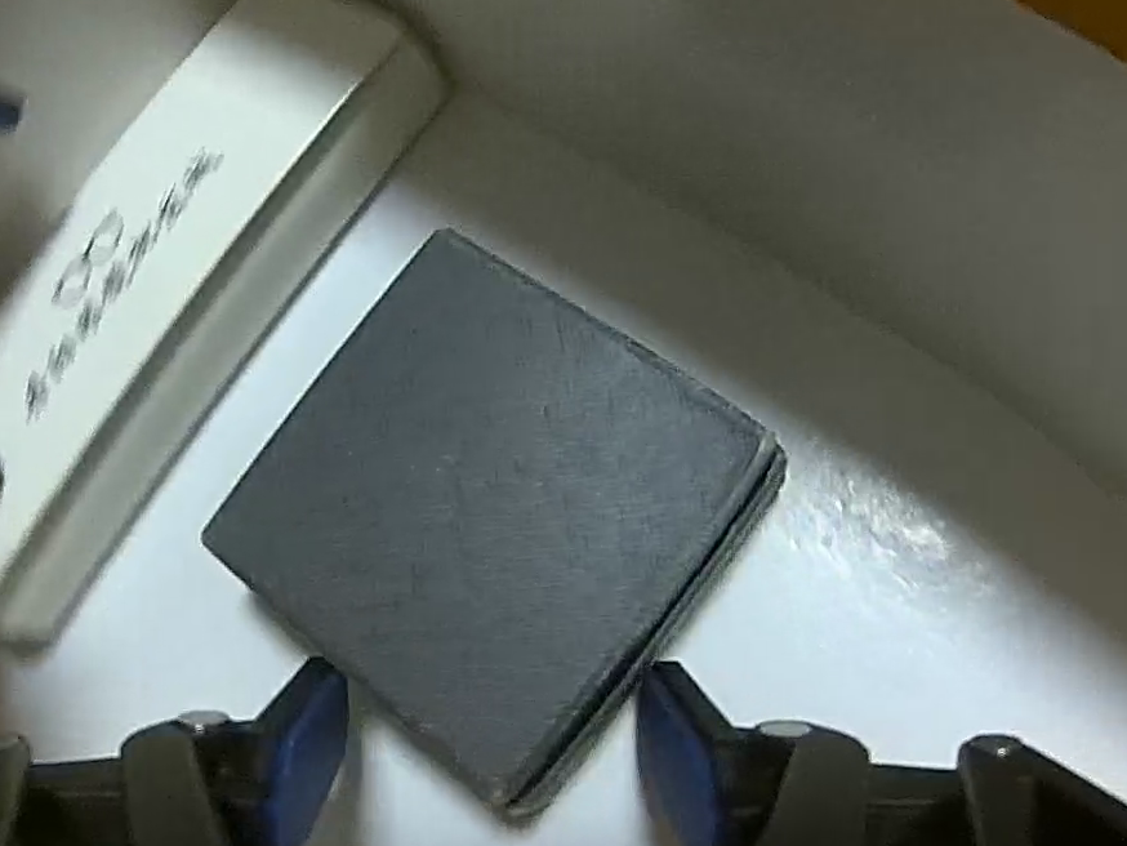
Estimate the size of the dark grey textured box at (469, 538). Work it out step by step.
Actual size ≈ 6.6 cm
Edges: (360, 686), (621, 334)
Size in the image = sqrt((621 - 360)^2 + (686 - 334)^2) = 438 px
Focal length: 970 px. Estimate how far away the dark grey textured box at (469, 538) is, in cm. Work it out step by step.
Depth = focal length * actual size / size in the image = 970 * 6.6 / 438 = 14.6 cm
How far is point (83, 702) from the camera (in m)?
0.194
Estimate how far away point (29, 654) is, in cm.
20.0
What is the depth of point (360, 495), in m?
0.149
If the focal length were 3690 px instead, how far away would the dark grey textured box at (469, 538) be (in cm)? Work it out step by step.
Depth = focal length * actual size / size in the image = 3690 * 6.6 / 438 = 55.6 cm
